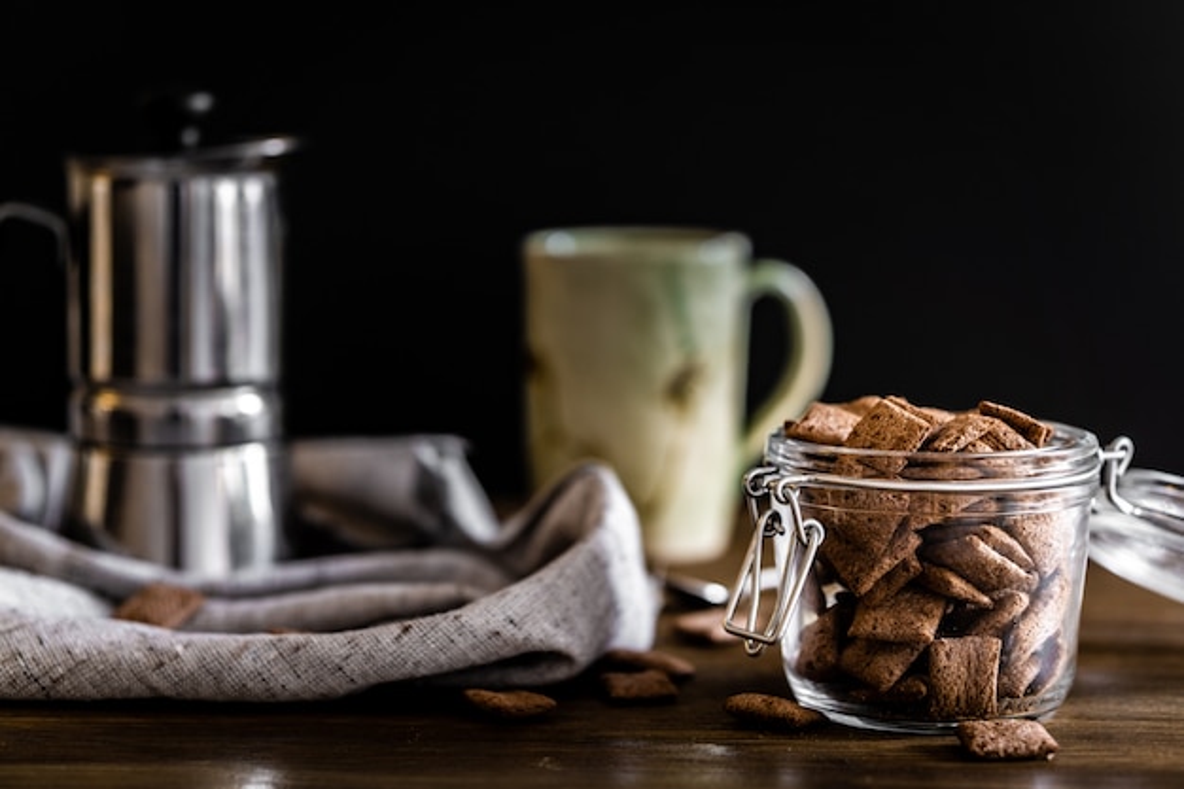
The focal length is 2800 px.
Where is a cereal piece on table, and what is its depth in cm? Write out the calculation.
Pixel: (1007, 738)
Edge pixels: (957, 735), (1058, 744)
Span in the image = √((1058 - 957)² + (744 - 735)²) = 101 px
True span ≈ 2.7 cm
Depth = focal length · true span / span in the image = 2800 · 2.7 / 101 = 74.9 cm
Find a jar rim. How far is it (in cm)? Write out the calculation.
Pixel: (942, 466)
Edge pixels: (765, 462), (1101, 462)
Span in the image = 1101 - 765 = 336 px
True span ≈ 9.2 cm
Depth = focal length · true span / span in the image = 2800 · 9.2 / 336 = 76.7 cm
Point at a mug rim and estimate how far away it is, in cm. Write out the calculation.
Pixel: (630, 237)
Edge pixels: (524, 241), (748, 237)
Span in the image = √((748 - 524)² + (241 - 237)²) = 224 px
True span ≈ 8.6 cm
Depth = focal length · true span / span in the image = 2800 · 8.6 / 224 = 107.5 cm
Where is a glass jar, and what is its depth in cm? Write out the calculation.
Pixel: (922, 578)
Edge pixels: (729, 604), (1088, 555)
Span in the image = √((1088 - 729)² + (604 - 555)²) = 362 px
True span ≈ 9.8 cm
Depth = focal length · true span / span in the image = 2800 · 9.8 / 362 = 75.8 cm
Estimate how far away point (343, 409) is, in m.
1.14
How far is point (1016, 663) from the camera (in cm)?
75.9
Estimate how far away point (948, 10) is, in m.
1.10
